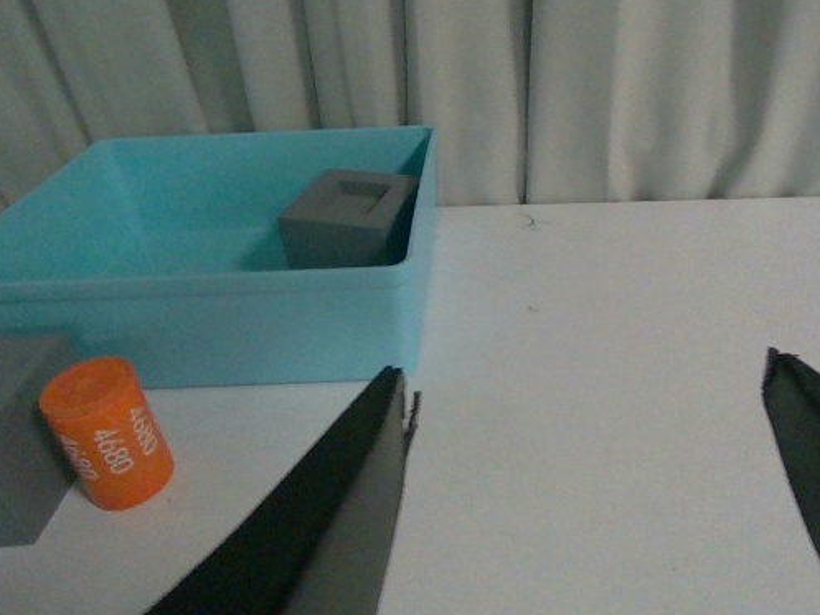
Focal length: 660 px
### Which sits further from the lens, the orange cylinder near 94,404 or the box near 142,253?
the box

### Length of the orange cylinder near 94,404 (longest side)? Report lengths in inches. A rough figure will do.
4 inches

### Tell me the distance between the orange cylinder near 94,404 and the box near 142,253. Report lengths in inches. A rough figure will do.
12 inches

